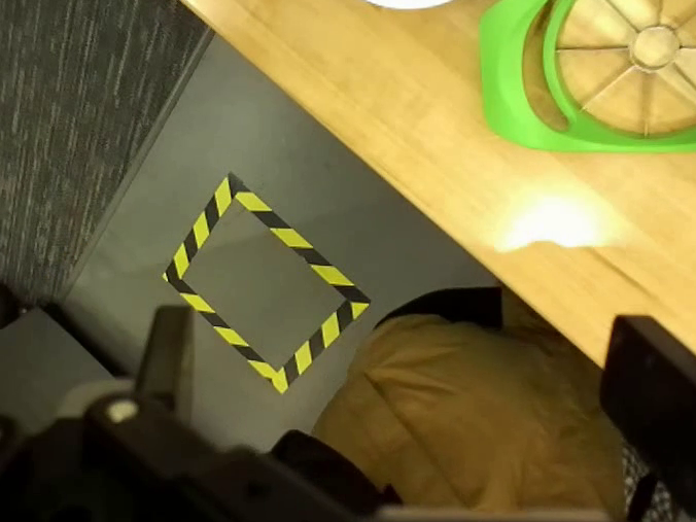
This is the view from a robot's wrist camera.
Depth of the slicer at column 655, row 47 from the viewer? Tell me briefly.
Roughly 0.471m from the viewpoint.
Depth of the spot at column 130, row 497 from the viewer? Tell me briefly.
Roughly 0.104m from the viewpoint.
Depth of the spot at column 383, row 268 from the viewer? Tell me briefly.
Roughly 1.842m from the viewpoint.
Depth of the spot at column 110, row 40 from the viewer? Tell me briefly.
Roughly 1.926m from the viewpoint.
